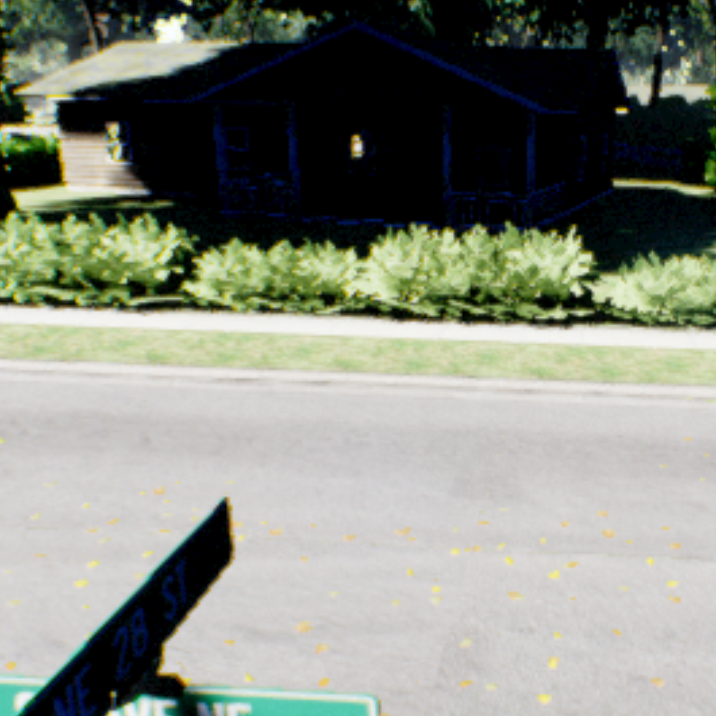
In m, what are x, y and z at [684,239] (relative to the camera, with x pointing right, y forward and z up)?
(9.68, 24.29, 3.54)

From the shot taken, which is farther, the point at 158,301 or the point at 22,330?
the point at 158,301

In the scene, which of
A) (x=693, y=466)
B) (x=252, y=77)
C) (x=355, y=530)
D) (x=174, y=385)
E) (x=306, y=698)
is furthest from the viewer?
(x=252, y=77)

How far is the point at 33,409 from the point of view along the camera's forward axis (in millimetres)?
11390

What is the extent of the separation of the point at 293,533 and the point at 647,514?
315 centimetres

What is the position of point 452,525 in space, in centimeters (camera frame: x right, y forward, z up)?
(87, 764, -149)

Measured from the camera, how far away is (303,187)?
3349 centimetres

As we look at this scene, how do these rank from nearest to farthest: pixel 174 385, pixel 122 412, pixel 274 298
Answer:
pixel 122 412 < pixel 174 385 < pixel 274 298

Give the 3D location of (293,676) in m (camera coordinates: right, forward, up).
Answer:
(-0.37, 5.78, -2.07)

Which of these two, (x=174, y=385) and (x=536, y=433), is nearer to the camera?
(x=536, y=433)

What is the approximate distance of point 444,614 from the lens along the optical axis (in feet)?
20.7

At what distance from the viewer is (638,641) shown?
5710mm

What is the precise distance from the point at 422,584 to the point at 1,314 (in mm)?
11350

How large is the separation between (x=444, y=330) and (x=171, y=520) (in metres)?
6.87

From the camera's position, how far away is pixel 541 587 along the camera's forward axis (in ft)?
21.4

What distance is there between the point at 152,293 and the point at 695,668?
12531 millimetres

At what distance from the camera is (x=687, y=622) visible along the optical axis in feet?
19.2

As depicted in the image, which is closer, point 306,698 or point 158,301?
point 306,698

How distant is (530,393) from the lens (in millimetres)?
11160

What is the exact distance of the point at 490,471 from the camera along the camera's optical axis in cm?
874

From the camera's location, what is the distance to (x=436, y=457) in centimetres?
918

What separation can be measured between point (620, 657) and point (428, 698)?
1.32 meters

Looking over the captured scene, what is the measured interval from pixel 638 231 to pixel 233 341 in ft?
54.6
